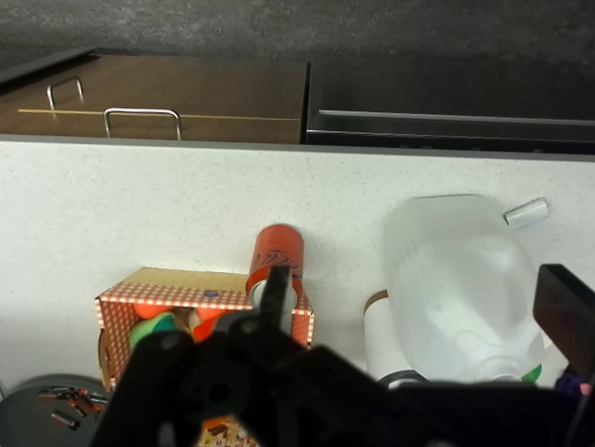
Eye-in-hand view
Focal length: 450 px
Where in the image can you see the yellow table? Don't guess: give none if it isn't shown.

none

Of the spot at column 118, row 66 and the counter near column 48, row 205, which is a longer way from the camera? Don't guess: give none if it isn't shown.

the spot at column 118, row 66

